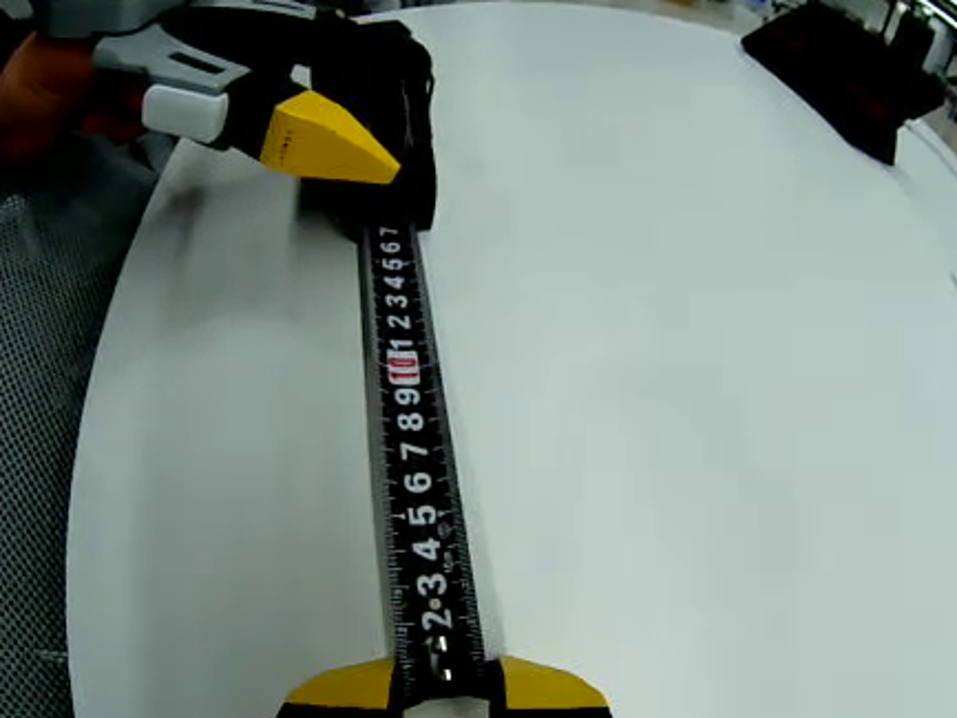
> So how far away from us is the black tape measure in this picture?
10.5 cm
> The black tape measure — how wide is it in reality?
2.2 cm
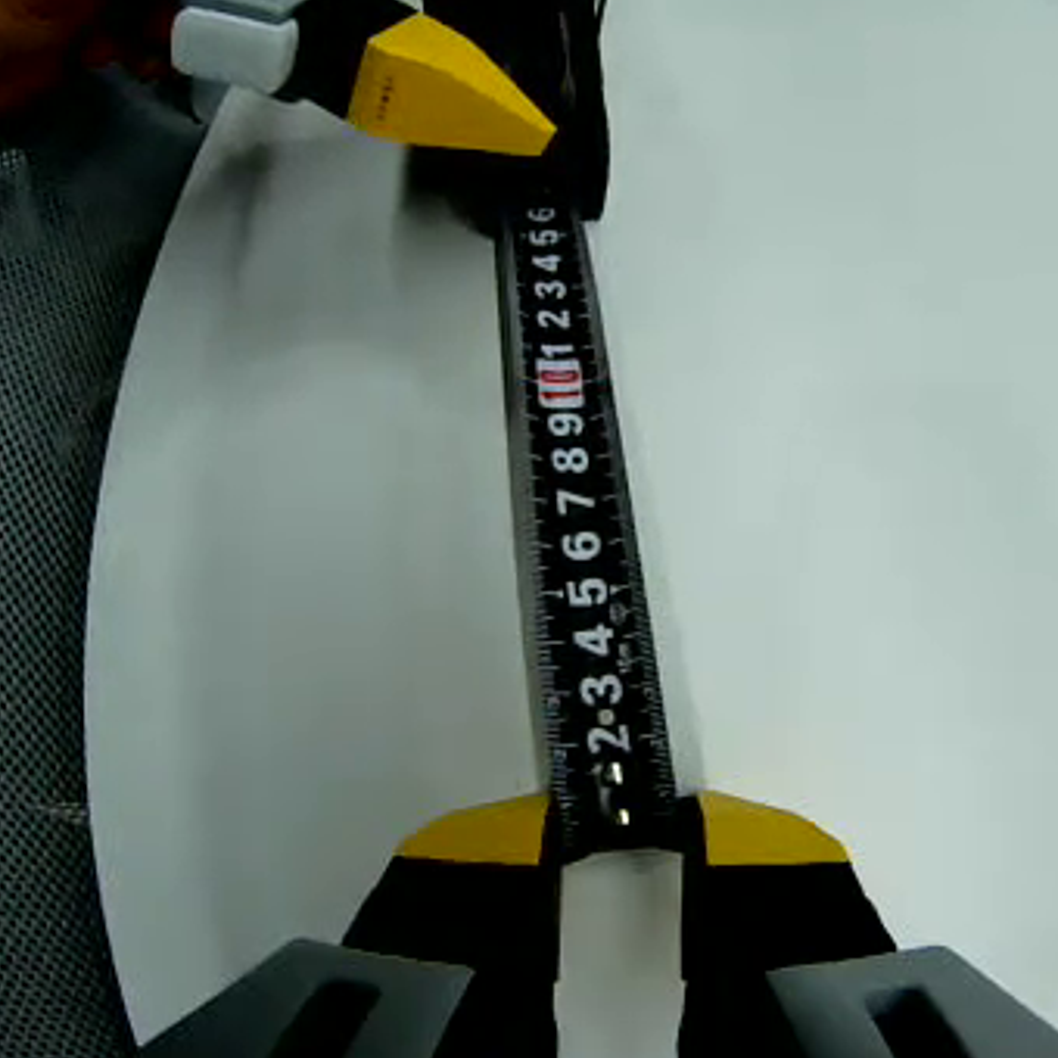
> So how far away from us is the tape measure in this picture?
11.6 cm
> The tape measure — how wide is it in reality?
2.3 cm
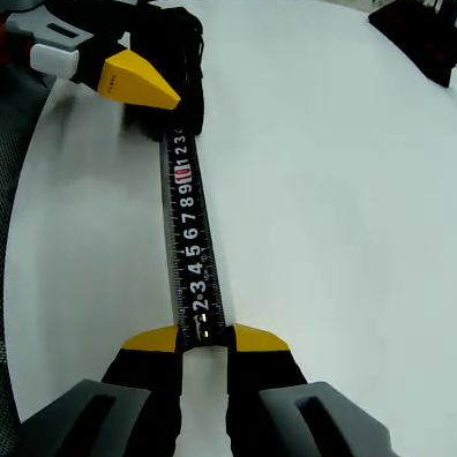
> So how far away from us is the tape measure in this picture?
11.4 cm
